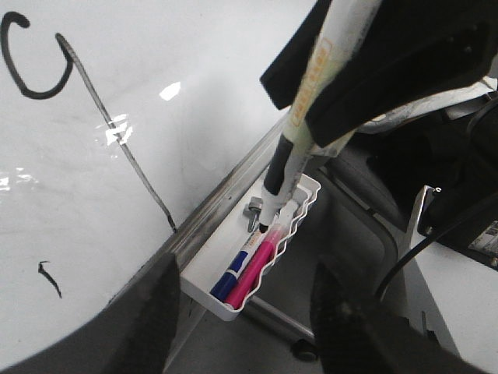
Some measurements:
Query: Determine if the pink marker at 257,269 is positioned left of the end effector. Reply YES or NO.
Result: NO
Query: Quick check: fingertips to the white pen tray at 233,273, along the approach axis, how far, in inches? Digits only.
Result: 9.9
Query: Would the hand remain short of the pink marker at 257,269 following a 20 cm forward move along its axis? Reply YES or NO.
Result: YES
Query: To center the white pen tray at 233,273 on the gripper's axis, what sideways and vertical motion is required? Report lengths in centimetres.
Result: 1.3 left, then 17.5 down
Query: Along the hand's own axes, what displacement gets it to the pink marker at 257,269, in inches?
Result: 0.5 right, then 7.1 down, then 10.4 forward
